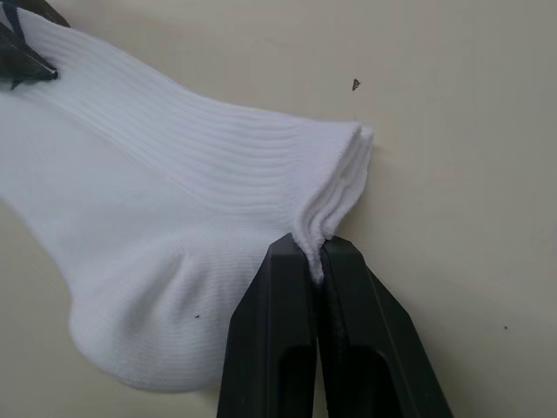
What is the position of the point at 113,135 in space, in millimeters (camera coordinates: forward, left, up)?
(146, 70, 31)

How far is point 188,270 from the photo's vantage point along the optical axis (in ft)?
0.279

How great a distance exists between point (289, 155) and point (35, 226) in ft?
0.347

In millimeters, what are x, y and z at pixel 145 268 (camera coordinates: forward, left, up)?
(86, 33, -16)

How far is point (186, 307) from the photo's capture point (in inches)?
3.11

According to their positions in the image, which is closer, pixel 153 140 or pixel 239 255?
pixel 239 255

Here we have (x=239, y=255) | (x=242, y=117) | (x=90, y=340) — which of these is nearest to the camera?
(x=90, y=340)

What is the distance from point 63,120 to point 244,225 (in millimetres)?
113

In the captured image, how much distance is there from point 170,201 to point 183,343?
0.054m

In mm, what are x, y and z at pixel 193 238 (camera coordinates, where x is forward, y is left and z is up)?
(98, 24, -9)

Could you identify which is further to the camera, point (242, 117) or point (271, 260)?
point (242, 117)

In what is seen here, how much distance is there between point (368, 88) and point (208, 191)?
76 millimetres

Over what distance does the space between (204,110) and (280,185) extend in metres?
0.050

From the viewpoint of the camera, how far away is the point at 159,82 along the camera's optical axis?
0.149 meters

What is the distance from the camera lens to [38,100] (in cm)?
16.3

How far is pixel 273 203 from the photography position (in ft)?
0.340

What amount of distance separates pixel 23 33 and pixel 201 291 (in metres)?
0.175

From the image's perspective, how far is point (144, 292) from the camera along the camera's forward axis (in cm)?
7.9

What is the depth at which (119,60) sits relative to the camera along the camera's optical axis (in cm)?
15.6

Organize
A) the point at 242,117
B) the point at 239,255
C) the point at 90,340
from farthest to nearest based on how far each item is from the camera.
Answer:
1. the point at 242,117
2. the point at 239,255
3. the point at 90,340

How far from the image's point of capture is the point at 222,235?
0.098 meters

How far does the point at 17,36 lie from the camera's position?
0.554ft

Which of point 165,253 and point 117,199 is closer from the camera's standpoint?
point 165,253
